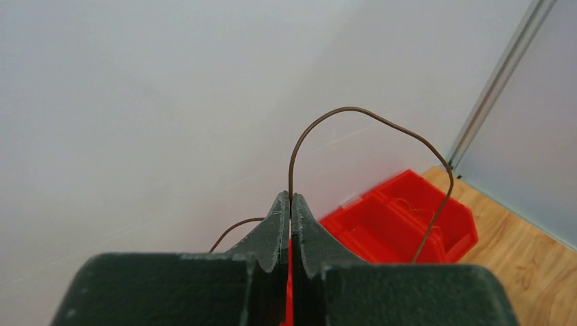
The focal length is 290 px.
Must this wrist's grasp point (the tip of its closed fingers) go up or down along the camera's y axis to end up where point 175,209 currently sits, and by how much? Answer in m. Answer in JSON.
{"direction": "down", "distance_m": 0.024}

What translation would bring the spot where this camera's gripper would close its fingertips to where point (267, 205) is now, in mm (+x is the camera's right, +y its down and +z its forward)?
(-33, 33, 224)

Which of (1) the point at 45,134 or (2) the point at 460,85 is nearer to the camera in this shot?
(1) the point at 45,134

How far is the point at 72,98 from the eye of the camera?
17.6 cm

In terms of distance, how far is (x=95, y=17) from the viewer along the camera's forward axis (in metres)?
0.162

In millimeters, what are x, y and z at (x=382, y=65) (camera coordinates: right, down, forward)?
(110, -125, 364)

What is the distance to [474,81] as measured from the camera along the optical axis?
601 mm

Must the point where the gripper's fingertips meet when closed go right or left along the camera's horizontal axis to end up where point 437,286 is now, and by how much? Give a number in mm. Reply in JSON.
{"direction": "right", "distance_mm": 17}

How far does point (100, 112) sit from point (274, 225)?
0.159 metres

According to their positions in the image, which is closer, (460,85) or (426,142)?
(460,85)

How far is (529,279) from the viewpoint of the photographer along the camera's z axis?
0.529 m

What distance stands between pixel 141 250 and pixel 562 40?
78.7 cm

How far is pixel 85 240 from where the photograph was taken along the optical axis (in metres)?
0.236

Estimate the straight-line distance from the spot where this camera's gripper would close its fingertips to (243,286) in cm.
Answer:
11.7

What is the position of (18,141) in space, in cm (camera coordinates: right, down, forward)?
(-16.2, -1.4, 17.1)

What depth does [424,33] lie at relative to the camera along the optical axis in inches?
15.10

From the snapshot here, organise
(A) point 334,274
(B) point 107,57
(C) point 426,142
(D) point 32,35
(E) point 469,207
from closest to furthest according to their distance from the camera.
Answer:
(A) point 334,274, (D) point 32,35, (B) point 107,57, (C) point 426,142, (E) point 469,207

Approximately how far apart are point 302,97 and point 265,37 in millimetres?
81

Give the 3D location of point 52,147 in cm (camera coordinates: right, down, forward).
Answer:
(-15.3, -1.2, 18.4)

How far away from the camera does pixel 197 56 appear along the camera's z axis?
0.211m

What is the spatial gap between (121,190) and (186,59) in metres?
0.115

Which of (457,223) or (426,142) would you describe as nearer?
(457,223)

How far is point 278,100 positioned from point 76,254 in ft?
0.712

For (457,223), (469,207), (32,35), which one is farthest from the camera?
(469,207)

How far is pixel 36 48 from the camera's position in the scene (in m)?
0.154

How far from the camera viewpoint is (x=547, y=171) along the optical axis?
25.73 inches

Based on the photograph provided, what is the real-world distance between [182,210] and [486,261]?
1.836ft
